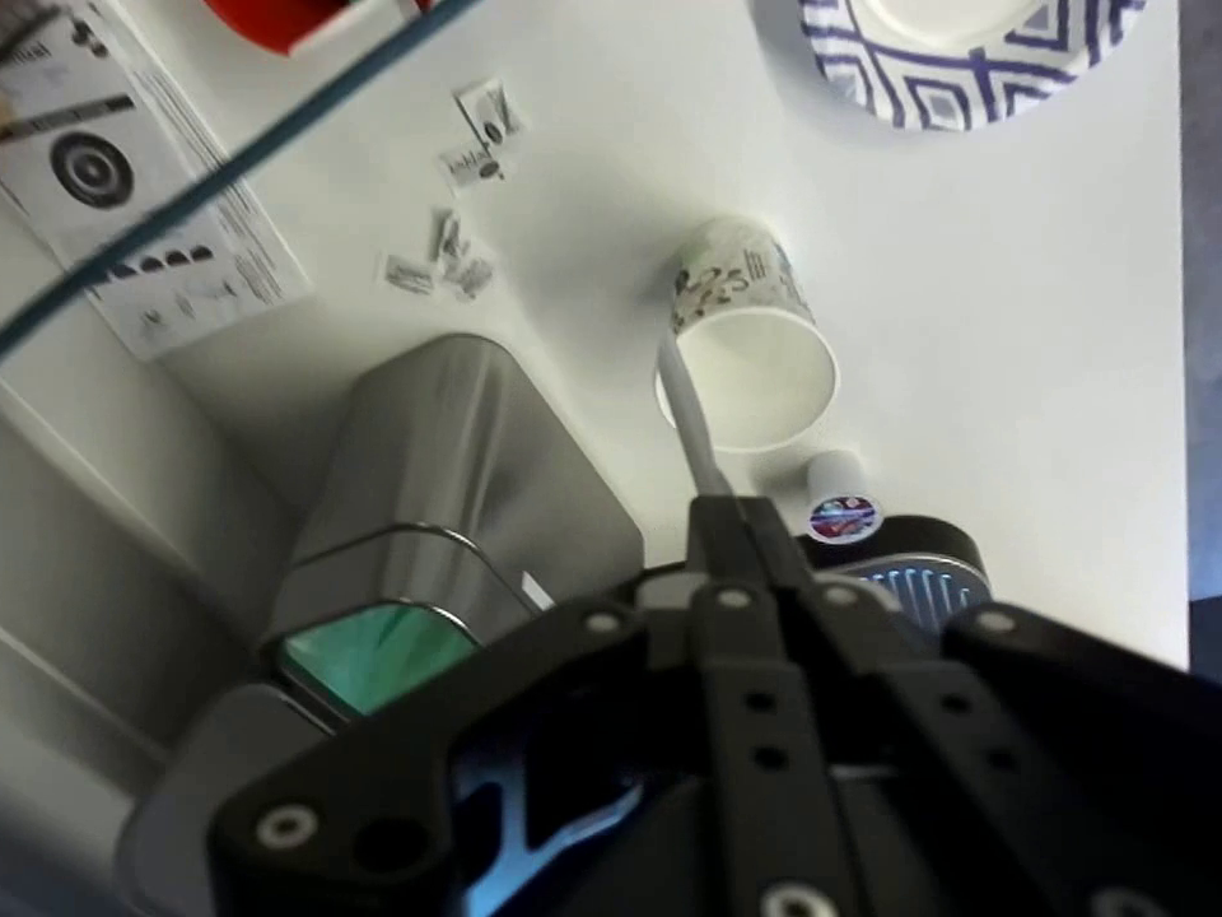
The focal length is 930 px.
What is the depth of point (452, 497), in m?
0.483
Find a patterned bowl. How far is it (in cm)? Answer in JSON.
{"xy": [945, 65], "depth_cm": 44.4}
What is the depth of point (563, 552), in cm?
57.0
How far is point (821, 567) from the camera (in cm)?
65.4
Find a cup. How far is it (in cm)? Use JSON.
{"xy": [759, 358], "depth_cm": 52.2}
